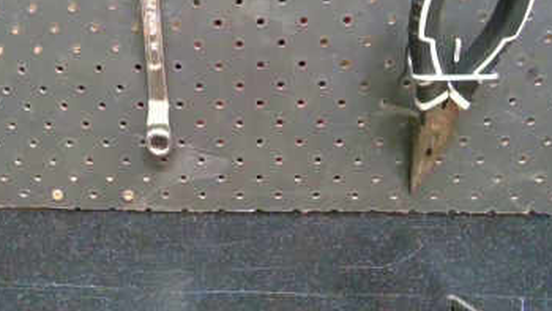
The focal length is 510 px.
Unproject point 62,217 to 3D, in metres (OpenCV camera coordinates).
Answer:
(-0.154, 0.045, 0.351)

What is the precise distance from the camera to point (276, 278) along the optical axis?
31.7cm

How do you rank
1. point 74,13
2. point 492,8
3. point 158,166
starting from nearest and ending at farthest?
point 74,13 → point 492,8 → point 158,166

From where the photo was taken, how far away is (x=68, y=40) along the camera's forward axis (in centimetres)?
30.9

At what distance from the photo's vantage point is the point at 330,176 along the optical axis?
0.360m

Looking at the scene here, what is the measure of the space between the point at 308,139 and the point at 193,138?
7.7 centimetres

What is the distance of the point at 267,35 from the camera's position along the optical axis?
1.046 feet

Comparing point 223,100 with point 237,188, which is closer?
point 223,100

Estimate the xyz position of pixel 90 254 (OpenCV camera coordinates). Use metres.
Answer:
(-0.121, 0.065, 0.320)

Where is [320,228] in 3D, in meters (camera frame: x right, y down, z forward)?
(0.029, 0.049, 0.359)

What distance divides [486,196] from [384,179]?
0.069 m

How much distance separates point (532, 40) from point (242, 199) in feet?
0.667

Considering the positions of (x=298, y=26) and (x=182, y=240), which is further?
(x=182, y=240)

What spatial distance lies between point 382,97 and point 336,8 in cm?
6.4

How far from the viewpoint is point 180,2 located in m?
0.306

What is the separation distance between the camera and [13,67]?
312 millimetres

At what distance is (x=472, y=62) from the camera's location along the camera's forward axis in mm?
308

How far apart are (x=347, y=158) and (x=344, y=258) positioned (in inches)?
2.59

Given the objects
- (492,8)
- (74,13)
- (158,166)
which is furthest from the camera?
(158,166)

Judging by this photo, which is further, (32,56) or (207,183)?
(207,183)

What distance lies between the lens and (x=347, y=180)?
0.363 meters

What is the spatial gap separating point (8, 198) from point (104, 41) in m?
0.141

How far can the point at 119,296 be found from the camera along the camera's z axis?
294mm
